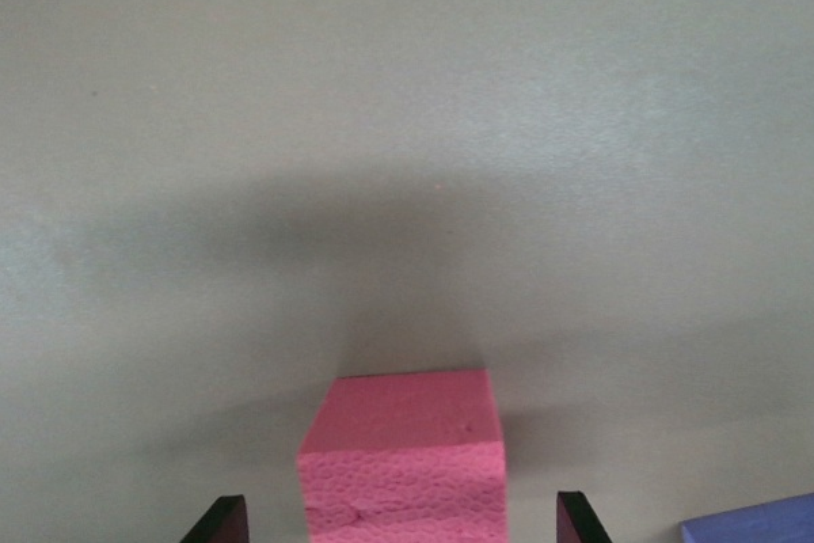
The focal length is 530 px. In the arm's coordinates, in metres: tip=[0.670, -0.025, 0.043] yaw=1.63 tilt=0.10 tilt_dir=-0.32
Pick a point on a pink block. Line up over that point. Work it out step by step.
Pink block: at (402, 466)
Where the gripper would land: (402, 502)
Gap right in the image ≈ 0.001 m
Gap up in the image ≈ 0.018 m
Image right, in the arm's axes = (cos(yaw), sin(yaw)) = (cos(1.63), sin(1.63)) = (-0.059, 0.998)
Image up, in the arm's axes = (-sin(yaw), cos(yaw)) = (-0.998, -0.059)
Move = gap right × image right + gap up × image up = 0.001 × (-0.059, 0.998) + 0.018 × (-0.998, -0.059) = (-0.018, 0.000) m
Goal = tip + move = (0.670, -0.025) + (-0.018, 0.000) = (0.652, -0.025) m
Distance to move = √((-0.018)² + 0.000²) = 0.018 m
Lined up already (within 0.02 m)? 0.018 < 0.02, so yes
